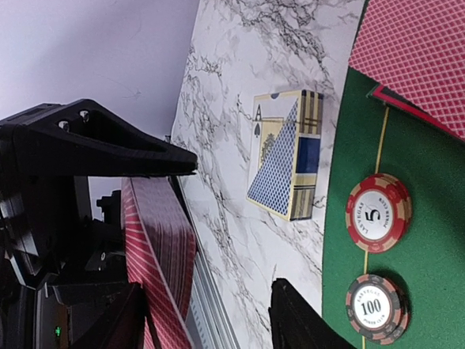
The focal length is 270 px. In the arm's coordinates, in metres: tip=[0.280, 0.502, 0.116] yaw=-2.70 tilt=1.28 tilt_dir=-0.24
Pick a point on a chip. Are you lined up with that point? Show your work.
Chip: at (378, 210)
Where the gripper would land if lowered straight down: (208, 295)
Gap right in the image ≈ 0.013 m
Gap up in the image ≈ 0.028 m
Image right, in the arm's axes = (cos(yaw), sin(yaw)) = (cos(-2.70), sin(-2.70)) = (-0.904, -0.427)
Image up, in the arm's axes = (-sin(yaw), cos(yaw)) = (0.427, -0.904)
Move = gap right × image right + gap up × image up = 0.013 × (-0.904, -0.427) + 0.028 × (0.427, -0.904) = (0.000, -0.031) m
New position = tip + move = (0.280, 0.502) + (0.000, -0.031) = (0.280, 0.471) m
Distance to move = √(0.000² + (-0.031)²) = 0.031 m
Lined up (within 0.02 m)? 0.031 ≥ 0.02, so no
